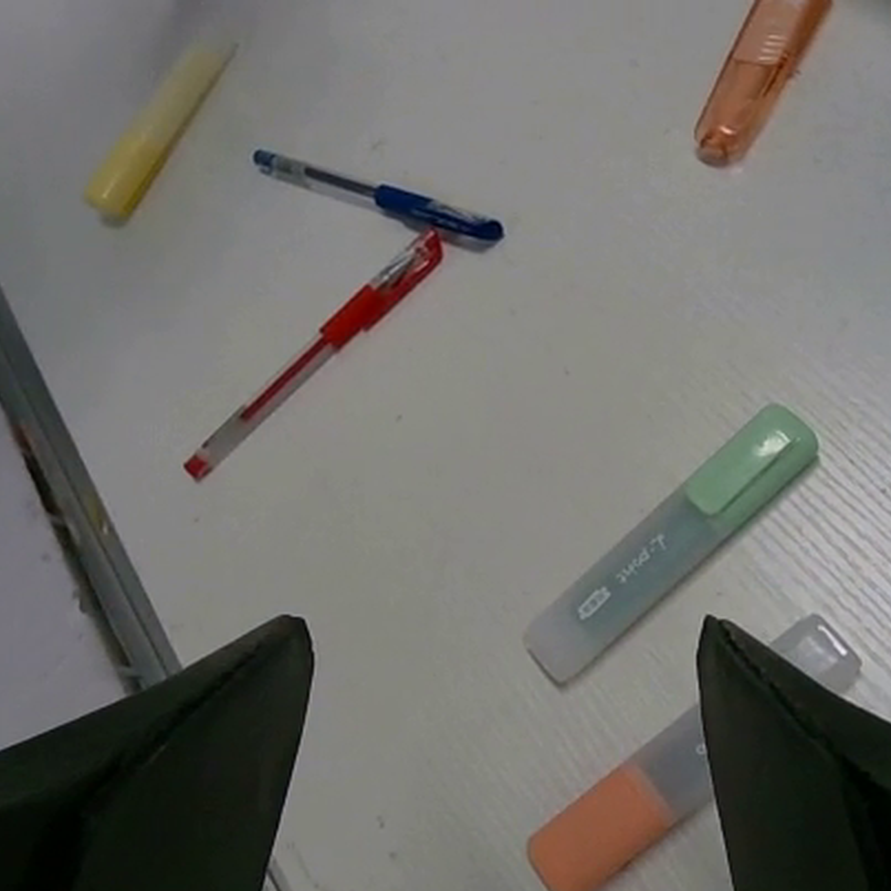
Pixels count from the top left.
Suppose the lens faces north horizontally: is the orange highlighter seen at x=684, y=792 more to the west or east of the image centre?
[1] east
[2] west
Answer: 1
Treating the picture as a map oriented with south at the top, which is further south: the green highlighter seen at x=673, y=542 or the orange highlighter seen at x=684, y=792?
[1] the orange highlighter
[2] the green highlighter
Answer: 2
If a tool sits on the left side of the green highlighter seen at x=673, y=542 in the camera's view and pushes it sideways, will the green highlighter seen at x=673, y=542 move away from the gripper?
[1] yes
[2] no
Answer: 1
